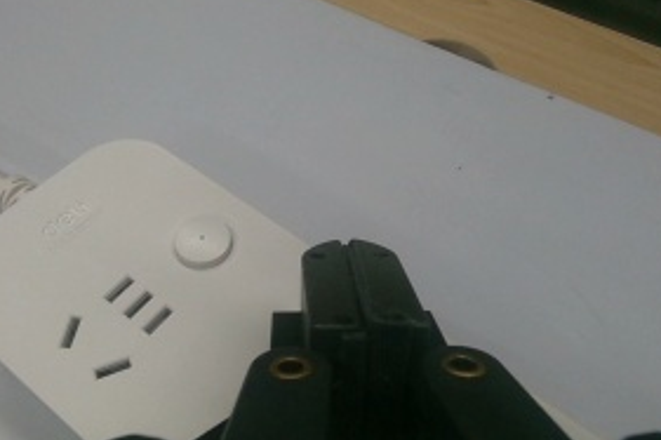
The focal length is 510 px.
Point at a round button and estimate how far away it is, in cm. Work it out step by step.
Location: (203, 243)
Edge pixels: (172, 242), (231, 242)
Size in pixels = 231 − 172 = 59 px
Actual size ≈ 1.5 cm
Distance from the camera = focal length × actual size / size in pixels = 510 × 1.5 / 59 = 13.0 cm
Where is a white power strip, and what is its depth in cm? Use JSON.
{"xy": [125, 311], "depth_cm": 11.8}
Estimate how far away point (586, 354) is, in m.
0.16
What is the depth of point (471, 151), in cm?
19.6
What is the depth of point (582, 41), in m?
0.26
